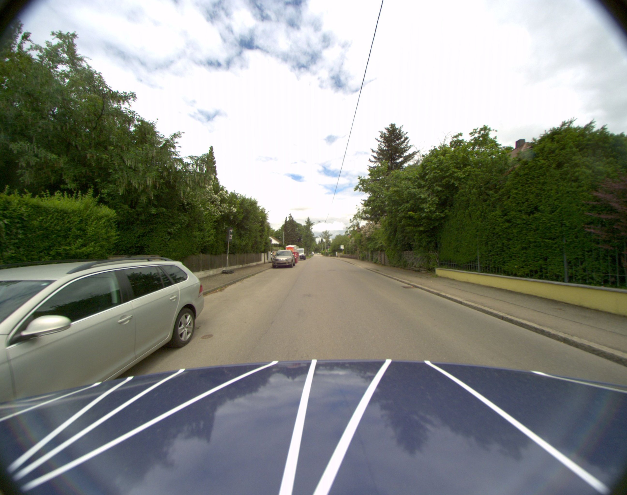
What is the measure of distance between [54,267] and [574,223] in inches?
469

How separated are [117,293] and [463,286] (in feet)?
32.9

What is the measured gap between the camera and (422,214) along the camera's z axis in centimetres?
1088

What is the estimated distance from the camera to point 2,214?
162 inches

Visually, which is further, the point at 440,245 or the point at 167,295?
the point at 440,245

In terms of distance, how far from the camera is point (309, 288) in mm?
9477

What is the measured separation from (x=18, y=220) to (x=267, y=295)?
237 inches

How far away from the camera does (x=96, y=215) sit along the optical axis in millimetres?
5838

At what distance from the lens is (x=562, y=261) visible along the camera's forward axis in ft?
17.6

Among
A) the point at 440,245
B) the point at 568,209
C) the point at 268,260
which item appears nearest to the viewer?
the point at 568,209

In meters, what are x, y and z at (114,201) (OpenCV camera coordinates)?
(-6.73, -1.63, 7.41)

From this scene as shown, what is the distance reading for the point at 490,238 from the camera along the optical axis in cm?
751

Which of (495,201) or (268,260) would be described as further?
(268,260)

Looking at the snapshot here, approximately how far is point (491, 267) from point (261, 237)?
65.5 feet

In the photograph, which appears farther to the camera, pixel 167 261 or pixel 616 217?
pixel 167 261

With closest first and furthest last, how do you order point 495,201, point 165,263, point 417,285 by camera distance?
point 495,201 < point 165,263 < point 417,285

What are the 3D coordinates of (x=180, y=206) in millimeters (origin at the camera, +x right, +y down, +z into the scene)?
(-5578, -1822, 9121)

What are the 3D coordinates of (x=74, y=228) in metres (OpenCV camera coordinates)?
(-5.72, -0.52, 5.25)

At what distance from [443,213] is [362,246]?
1757 cm

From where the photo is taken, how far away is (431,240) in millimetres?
11332

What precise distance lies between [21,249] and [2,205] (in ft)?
2.84

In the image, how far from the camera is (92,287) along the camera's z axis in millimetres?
2410

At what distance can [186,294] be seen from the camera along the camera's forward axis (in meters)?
3.94
